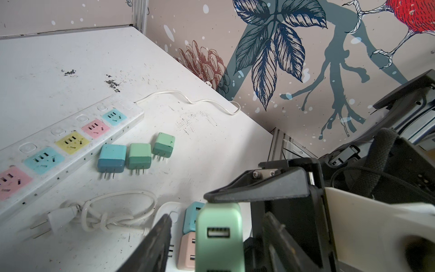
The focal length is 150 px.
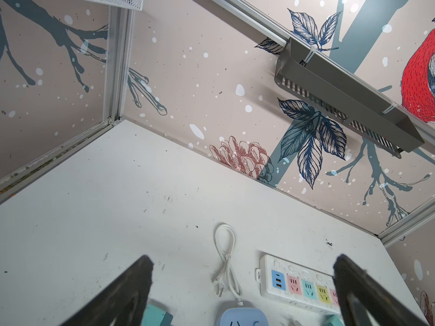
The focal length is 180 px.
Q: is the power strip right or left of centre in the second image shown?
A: right
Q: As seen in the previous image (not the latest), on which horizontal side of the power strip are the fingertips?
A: right
